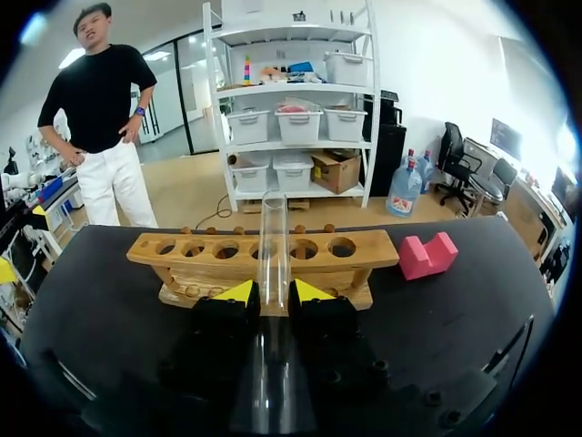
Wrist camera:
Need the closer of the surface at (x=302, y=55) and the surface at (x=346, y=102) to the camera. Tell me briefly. Looks like the surface at (x=302, y=55).
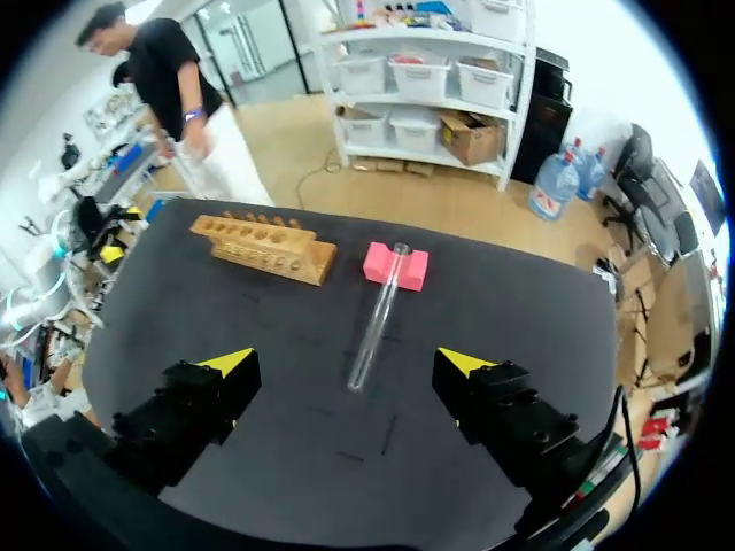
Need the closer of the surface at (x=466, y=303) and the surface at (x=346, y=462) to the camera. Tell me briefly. Looks like the surface at (x=346, y=462).
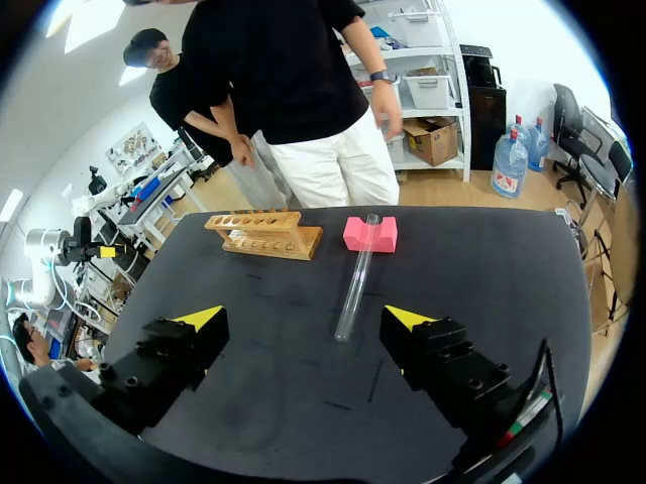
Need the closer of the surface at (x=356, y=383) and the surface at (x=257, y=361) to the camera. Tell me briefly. Looks like the surface at (x=356, y=383).
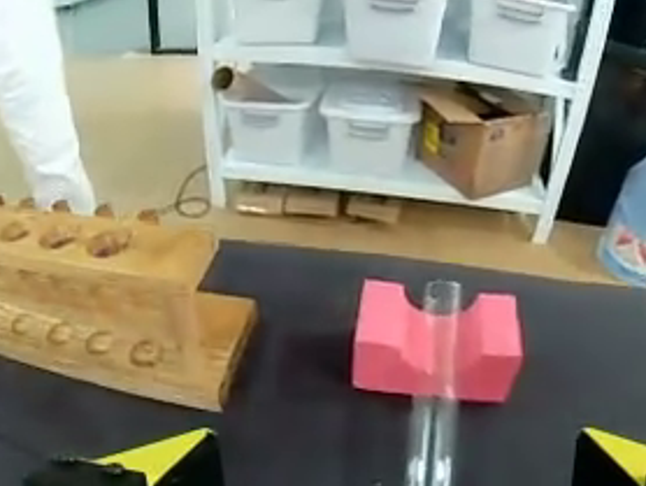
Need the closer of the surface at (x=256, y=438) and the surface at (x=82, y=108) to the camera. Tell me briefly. Looks like the surface at (x=256, y=438).
